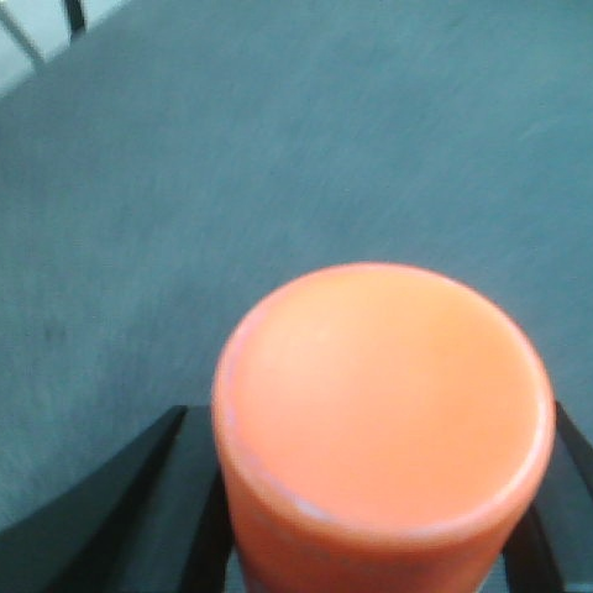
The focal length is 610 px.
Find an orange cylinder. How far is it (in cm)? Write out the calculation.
Pixel: (384, 400)
Edge pixels: (214, 428), (554, 428)
Size in the image = 554 - 214 = 340 px
Physical size ≈ 4.1 cm
Distance from the camera = focal length × physical size / size in the image = 610 × 4.1 / 340 = 7.4 cm
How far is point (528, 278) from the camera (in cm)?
24.4
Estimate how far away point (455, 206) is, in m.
0.264
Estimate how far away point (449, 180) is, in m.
0.274
